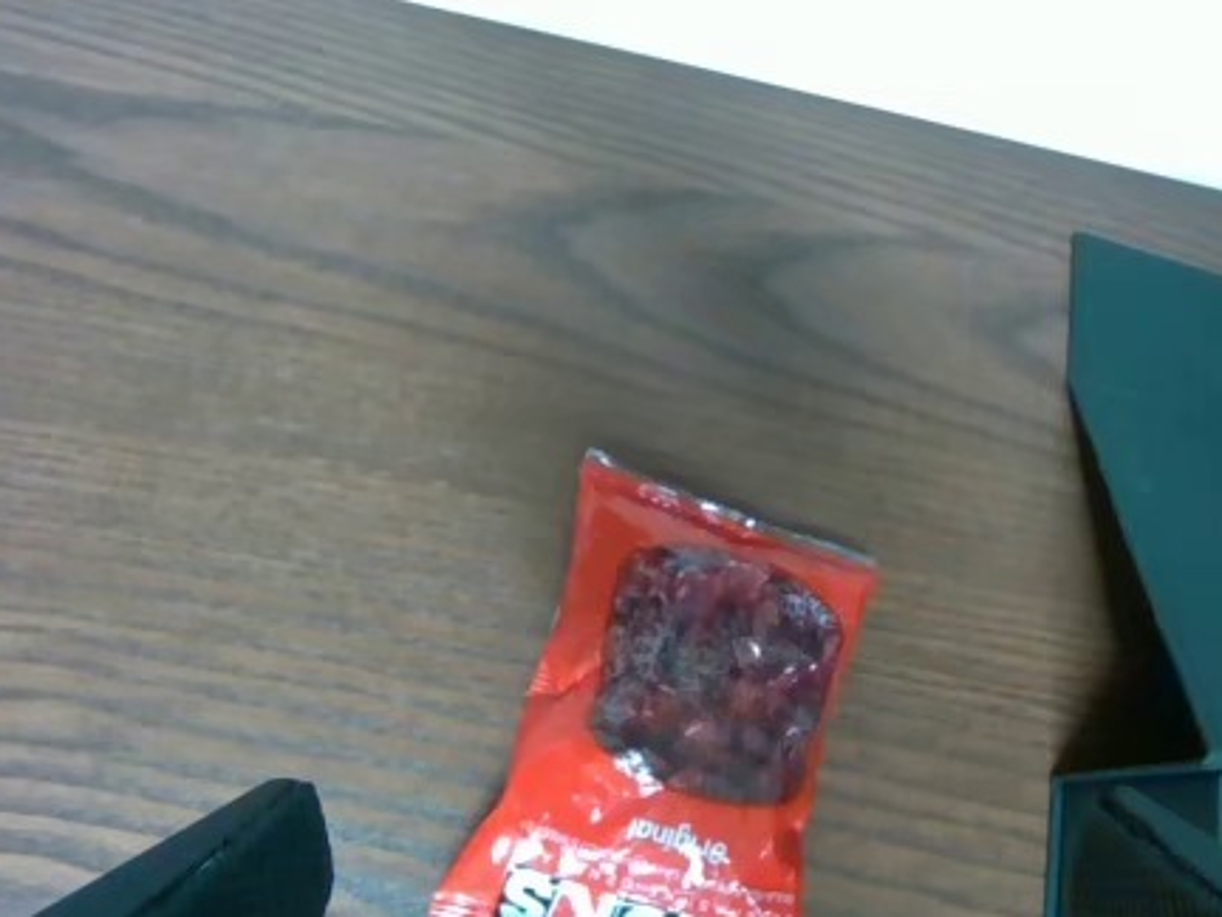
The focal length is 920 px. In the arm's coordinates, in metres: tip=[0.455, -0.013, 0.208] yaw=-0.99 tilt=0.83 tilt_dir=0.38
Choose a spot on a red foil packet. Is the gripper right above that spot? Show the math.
Red foil packet: at (618, 901)
Where the gripper would land: (551, 834)
Error right in the image ≈ 0.020 m
Error up in the image ≈ -0.018 m
Image right, in the arm's axes = (cos(yaw), sin(yaw)) = (cos(-0.99), sin(-0.99)) = (0.549, -0.836)
Image up, in the arm's axes = (-sin(yaw), cos(yaw)) = (0.836, 0.549)
Move = error right · image right + error up · image up = 0.020 · (0.549, -0.836) + (-0.018) · (0.836, 0.549) = (-0.004, -0.027) m
Target = tip + move = (0.455, -0.013) + (-0.004, -0.027) = (0.451, -0.040) m
Distance to move = √((-0.004)² + (-0.027)²) = 0.027 m
Lined up (within 0.02 m)? 0.027 ≥ 0.02, so no
